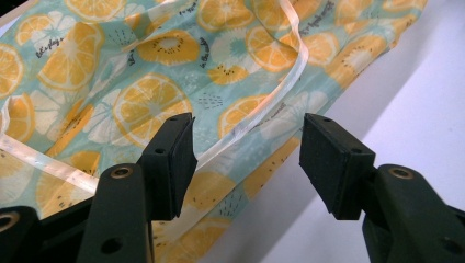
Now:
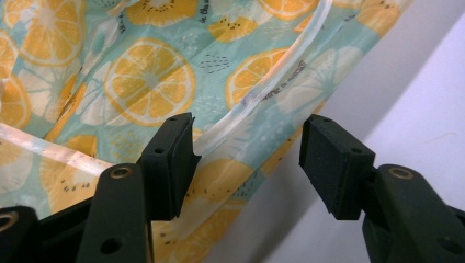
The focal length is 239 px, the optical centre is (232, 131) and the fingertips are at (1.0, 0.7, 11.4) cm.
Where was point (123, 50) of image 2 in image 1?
[133, 81]
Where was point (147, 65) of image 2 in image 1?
[153, 96]
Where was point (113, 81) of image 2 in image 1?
[121, 106]
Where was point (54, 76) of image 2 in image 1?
[64, 98]
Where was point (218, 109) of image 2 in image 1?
[211, 139]
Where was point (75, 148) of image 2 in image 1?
[75, 165]
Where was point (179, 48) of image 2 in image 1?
[181, 85]
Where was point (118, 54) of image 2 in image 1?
[128, 83]
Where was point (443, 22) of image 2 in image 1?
[393, 86]
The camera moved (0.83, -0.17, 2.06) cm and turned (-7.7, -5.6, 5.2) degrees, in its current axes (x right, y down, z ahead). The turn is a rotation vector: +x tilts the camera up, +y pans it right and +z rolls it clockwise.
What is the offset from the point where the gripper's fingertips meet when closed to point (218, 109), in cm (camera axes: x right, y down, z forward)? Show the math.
In image 1: (211, 139)
Lens distortion: small
With the camera's turn undone = (211, 139) rotated by (7.7, 5.6, -5.2) degrees = (234, 108)
Disparity in x = 234 - 218 = 16 px
Pixels from centre = 234 - 232 = 2 px
Depth = (focal length × move right - pixels from centre × move ahead) / disparity = (239 × 0.83 - 2 × 2.06) / 16 = (198.37 - 4.12) / 16 = 194.25 / 16 = 12.1 cm
Right of the camera = (x - centre x) × depth / focal length = (218 - 232) × 12.1 / 239 = -0.7 cm
Down from the camera = (y - centre y) × depth / focal length = (109 - 131) × 12.1 / 239 = -1.1 cm
Offset = (right, down, depth) - fingertips = (-0.7, -1.1, 12.1) - (1.0, 0.7, 11.4) = (-1.7, -1.8, 0.7) cm
Between the fingers? maybe
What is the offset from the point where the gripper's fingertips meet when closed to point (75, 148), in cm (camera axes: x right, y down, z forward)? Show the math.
In image 1: (75, 165)
Lens distortion: small
With the camera's turn undone = (75, 165) rotated by (7.7, 5.6, -5.2) degrees = (110, 144)
Disparity in x = 110 - 75 = 35 px
Pixels from centre = 110 - 232 = -122 px
Depth = (focal length × move right - pixels from centre × move ahead) / disparity = (239 × 0.83 - (-122) × 2.06) / 35 = (198.37 - (-251.32)) / 35 = 449.69 / 35 = 12.8 cm
Right of the camera = (x - centre x) × depth / focal length = (75 - 232) × 12.8 / 239 = -8.4 cm
Down from the camera = (y - centre y) × depth / focal length = (148 - 131) × 12.8 / 239 = 0.9 cm
Offset = (right, down, depth) - fingertips = (-8.4, 0.9, 12.8) - (1.0, 0.7, 11.4) = (-9.4, 0.2, 1.4) cm
Between the fingers? no
